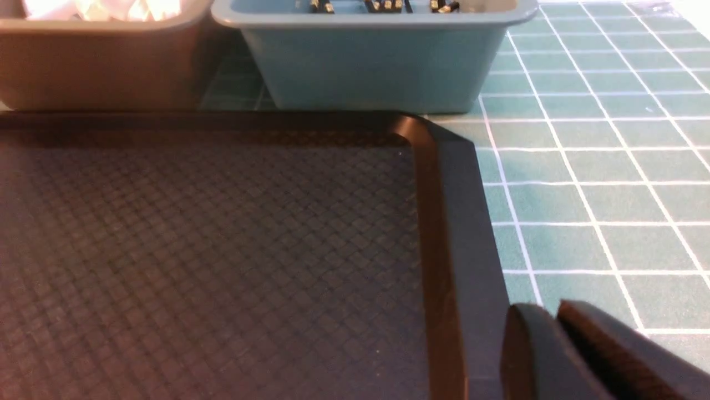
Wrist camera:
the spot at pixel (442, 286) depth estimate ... 259 mm.
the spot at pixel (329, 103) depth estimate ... 407 mm.
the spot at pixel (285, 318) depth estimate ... 267 mm.
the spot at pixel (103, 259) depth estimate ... 302 mm.
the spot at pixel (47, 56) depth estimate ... 364 mm.
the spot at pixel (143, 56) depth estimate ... 362 mm.
